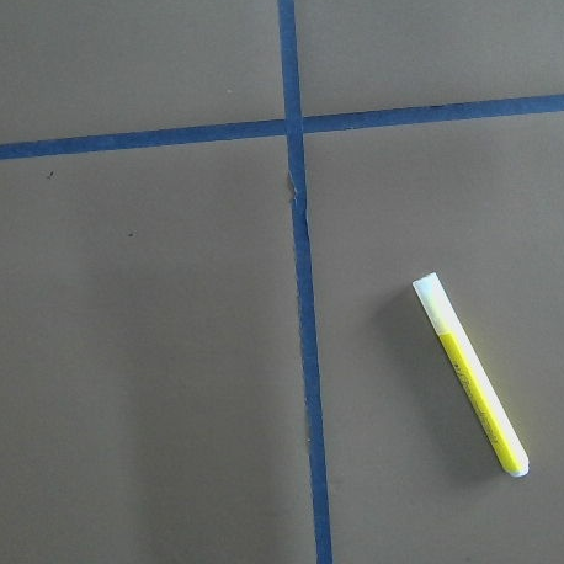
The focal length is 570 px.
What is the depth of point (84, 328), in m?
0.367
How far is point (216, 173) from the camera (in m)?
0.360
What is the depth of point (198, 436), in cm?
36.5
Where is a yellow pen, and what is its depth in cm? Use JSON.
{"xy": [512, 456], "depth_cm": 34.3}
